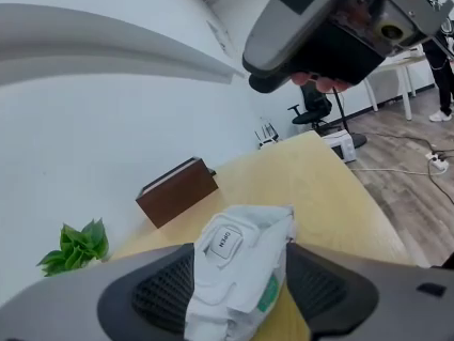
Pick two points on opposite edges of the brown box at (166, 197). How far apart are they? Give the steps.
Physical span ≈ 20.4 cm
Endpoints: (144, 212), (209, 170)
Span in pixels = √((209 − 144)² + (212 − 170)²) = 77 px
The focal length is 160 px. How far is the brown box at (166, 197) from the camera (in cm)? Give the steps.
Depth = focal length × physical span / span in pixels = 160 × 20.4 / 77 = 42.4 cm
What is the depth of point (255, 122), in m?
2.581
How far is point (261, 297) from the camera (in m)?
0.114
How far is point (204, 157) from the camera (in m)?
0.997
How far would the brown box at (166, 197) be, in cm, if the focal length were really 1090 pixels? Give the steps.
Depth = focal length × physical span / span in pixels = 1090 × 20.4 / 77 = 288.8 cm
